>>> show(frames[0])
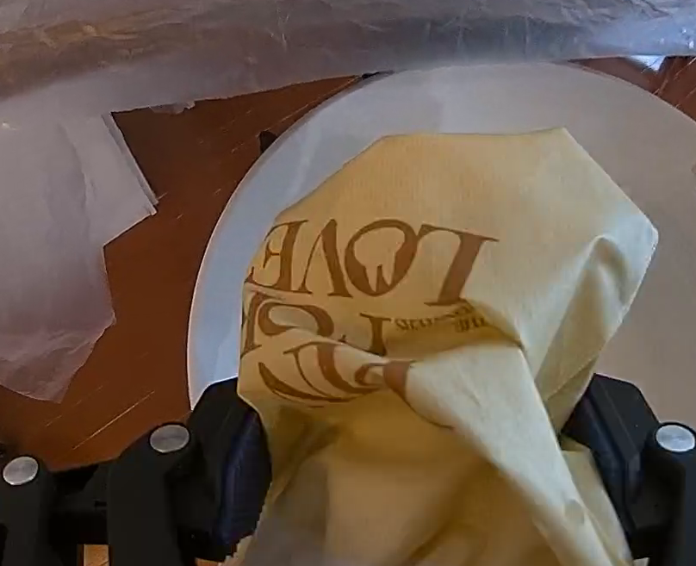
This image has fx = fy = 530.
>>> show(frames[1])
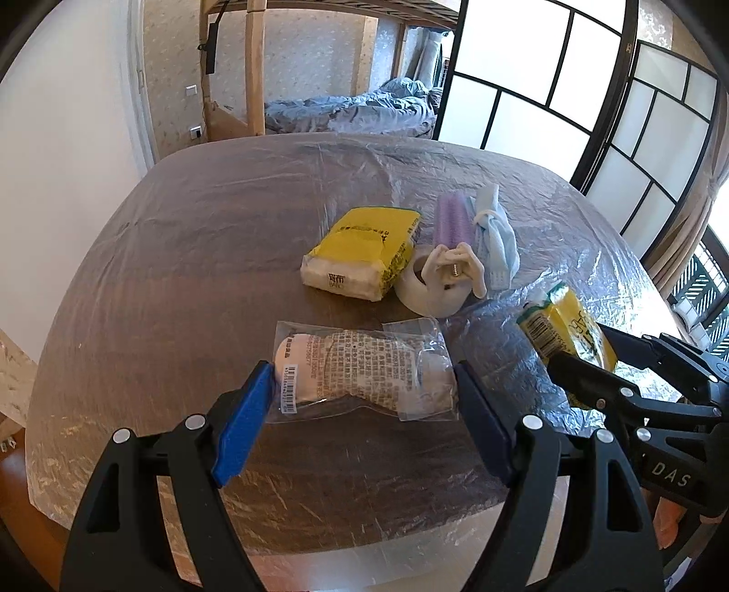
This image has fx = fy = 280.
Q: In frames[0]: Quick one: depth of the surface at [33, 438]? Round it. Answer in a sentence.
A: Seen from the camera, the surface at [33, 438] lies at a depth of 36 in.
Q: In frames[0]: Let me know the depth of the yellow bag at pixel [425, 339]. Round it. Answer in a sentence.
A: The estimated depth of the yellow bag at pixel [425, 339] from the camera is 3 in.
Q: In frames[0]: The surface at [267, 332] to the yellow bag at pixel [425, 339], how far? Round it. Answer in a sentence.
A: The real-world distance between the surface at [267, 332] and the yellow bag at pixel [425, 339] is approximately 1 in.
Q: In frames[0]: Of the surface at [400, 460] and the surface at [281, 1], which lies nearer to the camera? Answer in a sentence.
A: Comparing how far the surface at [400, 460] and the surface at [281, 1] are from the camera, the nearer is the surface at [400, 460].
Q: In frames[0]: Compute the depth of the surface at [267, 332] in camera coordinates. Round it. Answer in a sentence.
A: The camera depth at the surface at [267, 332] is 4 in.
